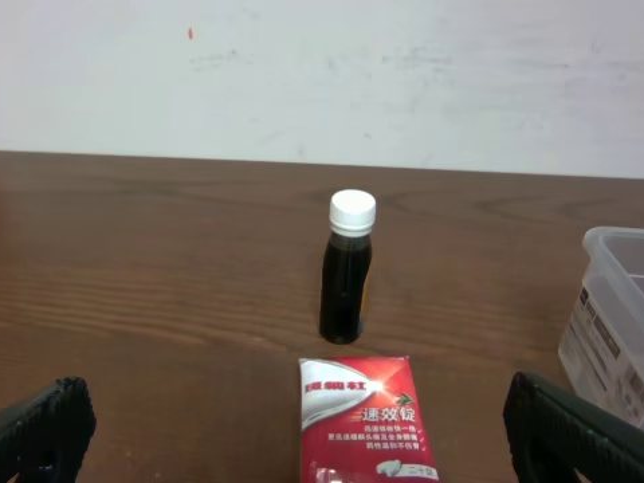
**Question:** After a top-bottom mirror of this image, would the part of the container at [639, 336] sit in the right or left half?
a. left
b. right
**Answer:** b

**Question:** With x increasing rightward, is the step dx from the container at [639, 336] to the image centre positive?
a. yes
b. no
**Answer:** b

